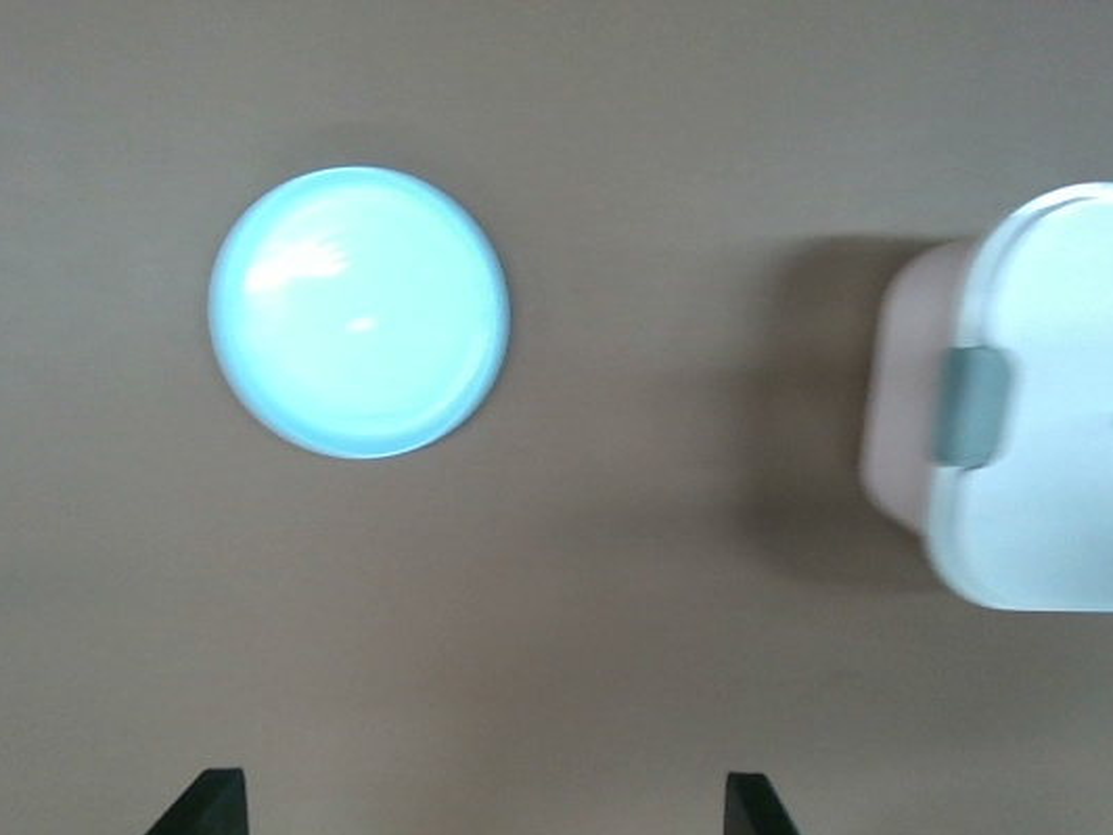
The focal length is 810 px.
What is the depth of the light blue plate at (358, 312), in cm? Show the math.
Physical size ≈ 19.1 cm
Endpoints: (210, 312), (507, 312)
Apparent size = 507 − 210 = 297 px
Distance from the camera = focal length × physical size / apparent size = 810 × 19.1 / 297 = 52.1 cm
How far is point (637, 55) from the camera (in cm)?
51.8
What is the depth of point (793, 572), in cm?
61.7
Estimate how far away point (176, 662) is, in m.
0.59
